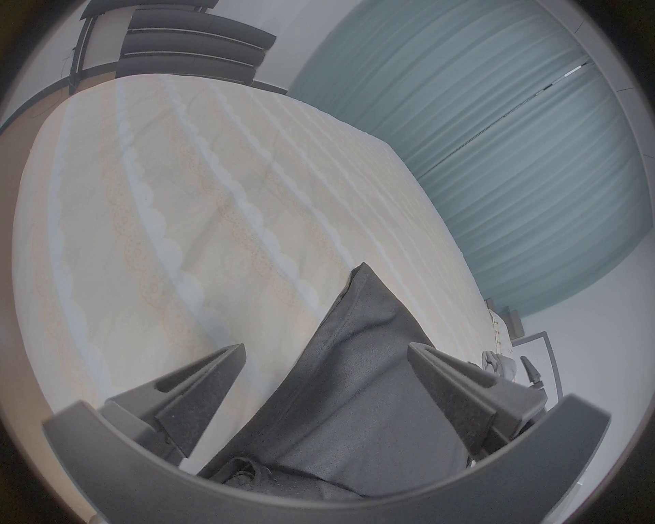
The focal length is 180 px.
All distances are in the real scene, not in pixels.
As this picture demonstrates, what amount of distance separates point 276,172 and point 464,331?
60.7 cm

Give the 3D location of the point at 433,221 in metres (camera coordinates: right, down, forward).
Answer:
(0.473, -0.183, 0.707)

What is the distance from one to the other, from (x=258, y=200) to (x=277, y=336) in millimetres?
127

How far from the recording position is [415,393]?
0.178 meters

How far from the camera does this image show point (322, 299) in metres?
0.164

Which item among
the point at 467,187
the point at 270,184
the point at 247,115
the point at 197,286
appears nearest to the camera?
the point at 197,286

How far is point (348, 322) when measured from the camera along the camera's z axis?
0.162 meters

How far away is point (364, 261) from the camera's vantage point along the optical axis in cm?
23.1

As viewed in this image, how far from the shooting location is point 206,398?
5.1 cm

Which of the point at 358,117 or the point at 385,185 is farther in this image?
the point at 358,117

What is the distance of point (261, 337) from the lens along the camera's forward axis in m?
0.115

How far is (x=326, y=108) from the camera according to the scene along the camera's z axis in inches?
53.05

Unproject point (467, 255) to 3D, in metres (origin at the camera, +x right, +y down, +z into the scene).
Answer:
(1.206, -0.056, 1.276)

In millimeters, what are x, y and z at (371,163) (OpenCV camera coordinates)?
(132, -289, 472)

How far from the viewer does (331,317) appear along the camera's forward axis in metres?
0.157

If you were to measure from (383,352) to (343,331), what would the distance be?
60mm

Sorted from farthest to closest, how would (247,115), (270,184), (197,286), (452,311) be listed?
(452,311) → (247,115) → (270,184) → (197,286)

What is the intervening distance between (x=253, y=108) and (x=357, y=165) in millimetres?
253

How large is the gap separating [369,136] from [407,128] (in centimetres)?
73.0

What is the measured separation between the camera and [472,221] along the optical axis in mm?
1148

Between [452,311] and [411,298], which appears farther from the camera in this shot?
[452,311]

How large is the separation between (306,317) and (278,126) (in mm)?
307

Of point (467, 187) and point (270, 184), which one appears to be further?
point (467, 187)
